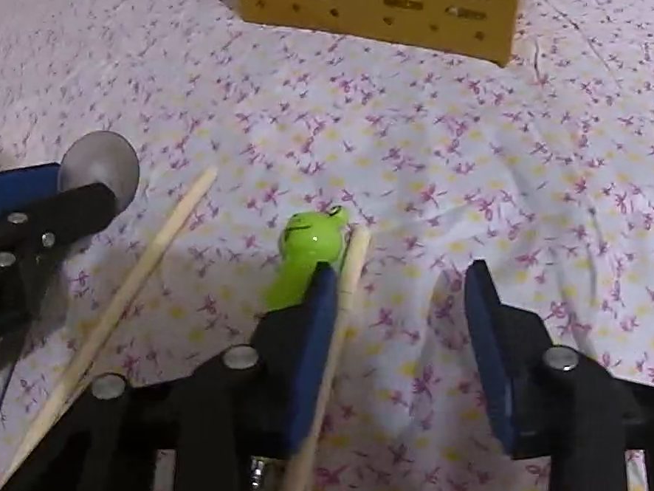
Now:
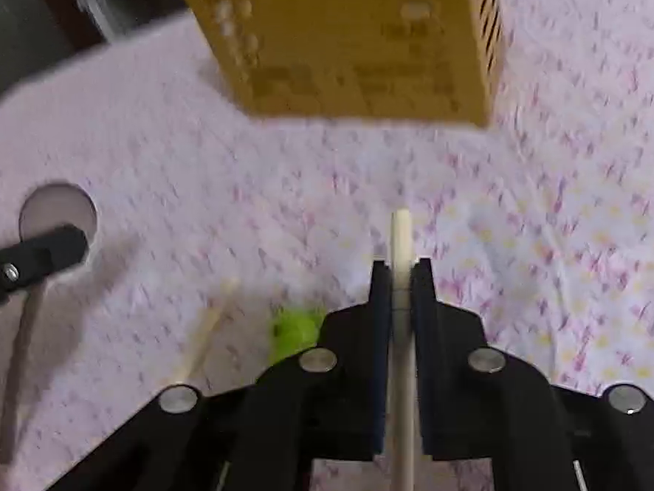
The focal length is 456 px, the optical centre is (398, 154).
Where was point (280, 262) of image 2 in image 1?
[272, 161]
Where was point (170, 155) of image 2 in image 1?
[151, 47]
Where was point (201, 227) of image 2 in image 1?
[183, 119]
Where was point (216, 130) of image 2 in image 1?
[208, 28]
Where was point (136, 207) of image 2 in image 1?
[105, 94]
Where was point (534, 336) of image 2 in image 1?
[573, 260]
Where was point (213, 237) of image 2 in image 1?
[197, 130]
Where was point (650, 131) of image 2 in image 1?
out of view
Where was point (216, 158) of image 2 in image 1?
[206, 53]
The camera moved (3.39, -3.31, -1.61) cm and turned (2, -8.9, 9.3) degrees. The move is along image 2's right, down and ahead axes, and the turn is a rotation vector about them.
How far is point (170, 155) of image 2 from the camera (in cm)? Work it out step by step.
Same point in image 1: (151, 47)
Lens distortion: too large to triangulate
Depth by eye ~ 26.5 cm
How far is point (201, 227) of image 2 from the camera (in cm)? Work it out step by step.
Same point in image 1: (183, 119)
Lens distortion: too large to triangulate
Depth by eye ~ 21.5 cm
